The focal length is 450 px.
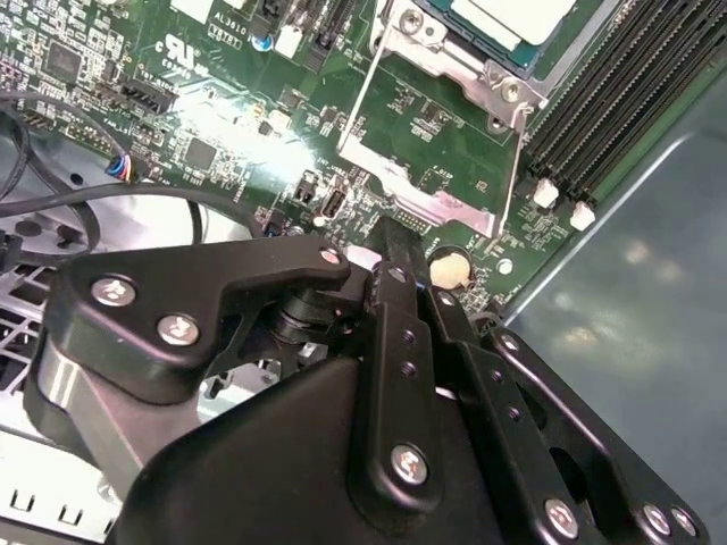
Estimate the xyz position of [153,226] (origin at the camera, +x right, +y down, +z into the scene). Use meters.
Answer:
(-0.104, -0.022, 0.223)

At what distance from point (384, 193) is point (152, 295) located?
0.140m

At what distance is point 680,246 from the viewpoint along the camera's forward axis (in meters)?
0.161

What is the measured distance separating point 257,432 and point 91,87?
17.5 cm

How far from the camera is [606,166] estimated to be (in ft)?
0.624

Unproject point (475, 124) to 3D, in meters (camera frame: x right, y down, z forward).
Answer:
(0.047, -0.060, 0.185)

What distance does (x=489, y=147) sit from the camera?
19.0 centimetres

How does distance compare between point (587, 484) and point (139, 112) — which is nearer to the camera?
point (587, 484)

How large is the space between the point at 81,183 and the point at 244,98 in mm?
96

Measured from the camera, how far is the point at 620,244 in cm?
18.5

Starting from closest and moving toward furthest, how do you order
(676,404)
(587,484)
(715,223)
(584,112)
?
(587,484)
(715,223)
(584,112)
(676,404)

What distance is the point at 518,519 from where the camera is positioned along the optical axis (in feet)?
0.214

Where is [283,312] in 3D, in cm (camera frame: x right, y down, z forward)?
(-1.9, 1.0, 10.8)

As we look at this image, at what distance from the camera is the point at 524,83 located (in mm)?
172

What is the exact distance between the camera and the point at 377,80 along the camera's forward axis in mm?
176

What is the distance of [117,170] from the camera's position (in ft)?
0.572

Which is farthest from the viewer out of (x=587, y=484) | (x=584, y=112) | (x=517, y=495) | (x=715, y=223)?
(x=584, y=112)

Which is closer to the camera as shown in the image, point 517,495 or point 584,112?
point 517,495

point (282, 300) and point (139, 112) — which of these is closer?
point (282, 300)

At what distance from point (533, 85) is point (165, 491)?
0.182 m

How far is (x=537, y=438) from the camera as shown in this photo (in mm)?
81

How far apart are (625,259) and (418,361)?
0.443 ft

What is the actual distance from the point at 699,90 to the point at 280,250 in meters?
0.182
